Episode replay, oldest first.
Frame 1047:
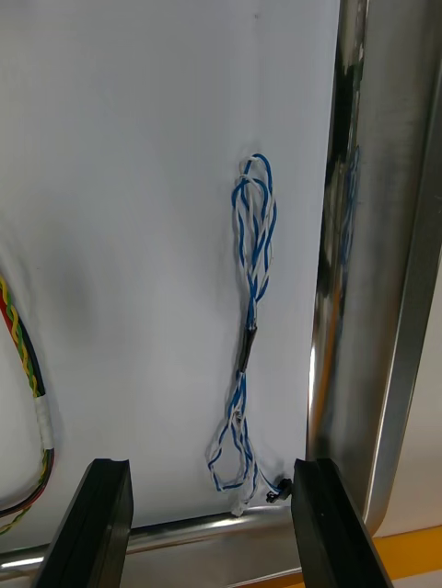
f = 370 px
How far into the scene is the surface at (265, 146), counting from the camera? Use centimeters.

roughly 11.5 cm

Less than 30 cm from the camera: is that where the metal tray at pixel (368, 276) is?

yes

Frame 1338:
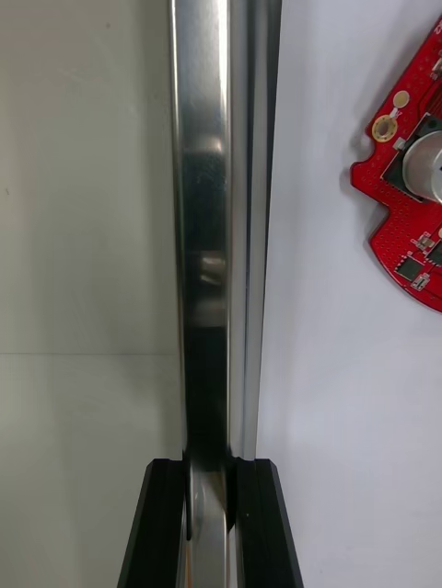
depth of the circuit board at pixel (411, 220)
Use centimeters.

roughly 9.5 cm

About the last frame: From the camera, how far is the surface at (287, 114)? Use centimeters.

roughly 9.0 cm

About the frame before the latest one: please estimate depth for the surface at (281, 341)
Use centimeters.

roughly 14.4 cm

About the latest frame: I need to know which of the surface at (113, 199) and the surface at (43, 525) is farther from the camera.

the surface at (43, 525)

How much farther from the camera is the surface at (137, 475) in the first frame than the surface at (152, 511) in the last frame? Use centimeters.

7.9 cm

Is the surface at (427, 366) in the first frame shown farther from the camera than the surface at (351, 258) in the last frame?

yes

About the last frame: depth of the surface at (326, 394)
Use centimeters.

roughly 11.6 cm

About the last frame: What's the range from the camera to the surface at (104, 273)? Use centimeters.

roughly 10.6 cm

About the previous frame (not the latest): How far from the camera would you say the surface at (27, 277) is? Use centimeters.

roughly 11.7 cm

